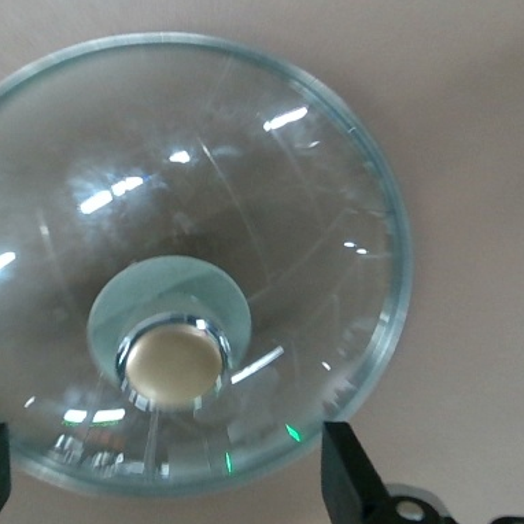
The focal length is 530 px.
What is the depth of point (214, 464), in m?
0.30
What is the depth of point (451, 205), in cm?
26.1
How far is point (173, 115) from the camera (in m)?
0.23
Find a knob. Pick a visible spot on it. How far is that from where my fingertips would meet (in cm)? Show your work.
Where the fingertips would meet: at (167, 434), depth: about 16.4 cm
Knob: at (173, 362), depth: about 21.8 cm
Ahead = object depth - fingertip depth = 21.8 - 16.4 = 5.4 cm
Right of the fingertips: about -0.1 cm
Down from the fingertips: about -0.9 cm
Total distance = sqrt(ahead^2 + right^2 + down^2) = sqrt(5.4^2 + (-0.1)^2 + (-0.9)^2) = 5.5 cm
